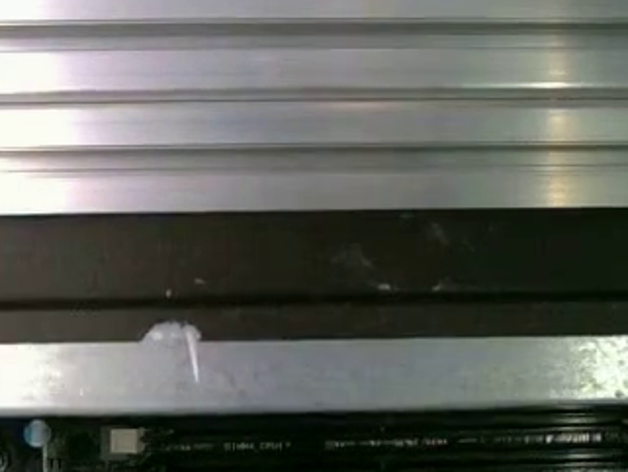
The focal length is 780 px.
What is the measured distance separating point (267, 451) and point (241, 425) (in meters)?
0.010

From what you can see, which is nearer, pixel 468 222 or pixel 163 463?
pixel 468 222

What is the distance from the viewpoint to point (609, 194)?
259 millimetres

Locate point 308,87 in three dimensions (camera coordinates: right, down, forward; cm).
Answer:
(-0.2, -4.8, 25.5)

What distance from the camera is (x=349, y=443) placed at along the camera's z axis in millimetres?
215

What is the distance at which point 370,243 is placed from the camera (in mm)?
70

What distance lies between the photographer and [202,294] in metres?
0.070

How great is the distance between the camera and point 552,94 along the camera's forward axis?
0.260m

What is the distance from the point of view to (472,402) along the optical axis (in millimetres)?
71

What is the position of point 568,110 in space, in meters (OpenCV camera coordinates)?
(0.084, -0.041, 0.260)

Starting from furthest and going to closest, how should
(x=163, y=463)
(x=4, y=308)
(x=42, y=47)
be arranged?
(x=42, y=47) > (x=163, y=463) > (x=4, y=308)

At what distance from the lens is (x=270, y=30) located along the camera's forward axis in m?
0.253

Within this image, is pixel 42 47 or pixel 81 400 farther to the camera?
pixel 42 47

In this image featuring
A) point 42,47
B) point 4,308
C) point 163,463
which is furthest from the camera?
point 42,47

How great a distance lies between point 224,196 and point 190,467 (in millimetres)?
87

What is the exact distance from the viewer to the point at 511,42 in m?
0.258

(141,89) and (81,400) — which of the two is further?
(141,89)

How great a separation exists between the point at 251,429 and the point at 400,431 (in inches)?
1.63

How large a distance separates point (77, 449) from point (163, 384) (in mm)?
159

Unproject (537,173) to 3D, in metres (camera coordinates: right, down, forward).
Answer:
(0.073, -0.020, 0.258)

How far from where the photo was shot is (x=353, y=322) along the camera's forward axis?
7.1 centimetres

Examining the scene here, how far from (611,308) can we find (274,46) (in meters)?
0.198

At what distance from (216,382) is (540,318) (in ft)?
0.100
